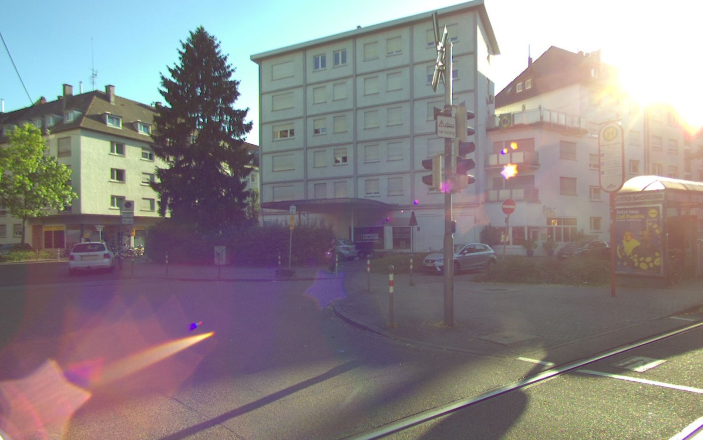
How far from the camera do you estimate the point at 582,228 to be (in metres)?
37.7

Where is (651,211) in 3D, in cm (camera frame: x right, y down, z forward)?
(790, -22, 1146)

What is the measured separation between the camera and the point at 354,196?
38341 millimetres

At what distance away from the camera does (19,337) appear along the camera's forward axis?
7591 mm

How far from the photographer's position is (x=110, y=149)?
4553cm

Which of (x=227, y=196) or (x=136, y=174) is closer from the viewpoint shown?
(x=227, y=196)

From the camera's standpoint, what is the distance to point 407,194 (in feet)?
119

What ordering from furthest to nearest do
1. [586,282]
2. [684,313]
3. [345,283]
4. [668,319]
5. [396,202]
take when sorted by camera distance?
[396,202] → [345,283] → [586,282] → [684,313] → [668,319]

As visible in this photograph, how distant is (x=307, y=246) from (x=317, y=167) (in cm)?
1695

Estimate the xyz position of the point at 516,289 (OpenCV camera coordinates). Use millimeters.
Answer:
(4786, 1952, 12588)

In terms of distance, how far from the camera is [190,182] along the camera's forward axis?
2620 centimetres

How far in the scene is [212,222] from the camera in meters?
30.3

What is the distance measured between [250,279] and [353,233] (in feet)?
47.9

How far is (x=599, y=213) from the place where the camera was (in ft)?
129

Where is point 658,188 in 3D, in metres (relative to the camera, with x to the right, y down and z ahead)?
(8.03, -0.78, 11.38)

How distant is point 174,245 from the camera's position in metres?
29.3

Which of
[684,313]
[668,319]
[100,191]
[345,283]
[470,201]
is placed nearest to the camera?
[668,319]

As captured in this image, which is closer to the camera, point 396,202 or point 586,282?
point 586,282

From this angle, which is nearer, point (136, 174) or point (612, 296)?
point (612, 296)

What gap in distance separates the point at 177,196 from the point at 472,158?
850 inches

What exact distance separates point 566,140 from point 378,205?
55.2 ft

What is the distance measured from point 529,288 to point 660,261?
128 inches

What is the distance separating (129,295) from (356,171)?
84.3 feet
